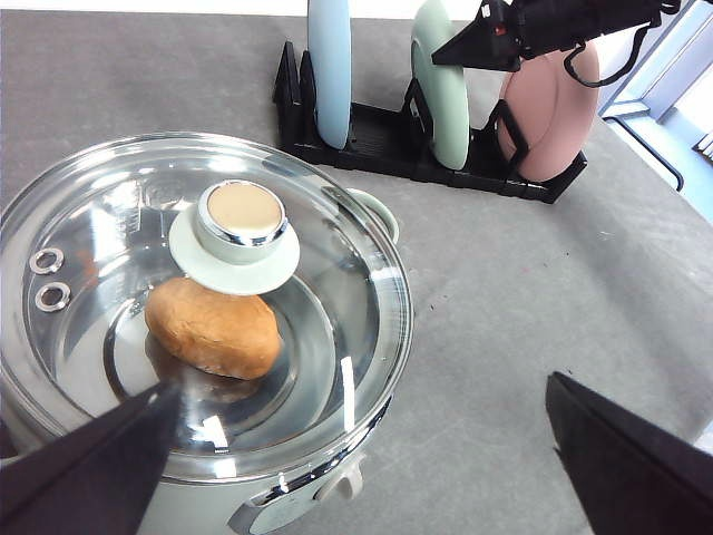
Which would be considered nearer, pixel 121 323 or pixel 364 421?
pixel 364 421

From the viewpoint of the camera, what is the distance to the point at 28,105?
0.518 meters

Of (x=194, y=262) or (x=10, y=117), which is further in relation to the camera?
(x=10, y=117)

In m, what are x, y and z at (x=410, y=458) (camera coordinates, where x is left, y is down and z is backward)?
(-0.033, 0.162, -0.427)

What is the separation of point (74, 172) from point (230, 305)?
0.409 ft

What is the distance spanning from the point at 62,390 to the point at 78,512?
202mm

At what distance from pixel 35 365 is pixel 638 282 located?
700 mm

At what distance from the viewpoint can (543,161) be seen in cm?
65.2

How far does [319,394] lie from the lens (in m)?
0.392

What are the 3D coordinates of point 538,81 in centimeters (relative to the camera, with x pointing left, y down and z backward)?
(-20.9, -23.0, -63.3)

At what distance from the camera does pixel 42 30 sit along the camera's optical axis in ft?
1.954

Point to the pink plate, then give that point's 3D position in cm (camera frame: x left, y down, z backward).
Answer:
(546, 113), at (-21.4, -18.7, -61.9)

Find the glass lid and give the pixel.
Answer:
(134, 323)

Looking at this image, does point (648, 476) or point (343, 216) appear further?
point (343, 216)

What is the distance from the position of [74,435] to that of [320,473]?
0.197m

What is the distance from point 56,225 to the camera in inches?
11.91

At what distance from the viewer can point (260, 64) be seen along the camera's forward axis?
71.1 cm

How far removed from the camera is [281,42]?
76.4 cm

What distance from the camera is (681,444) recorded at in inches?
3.50
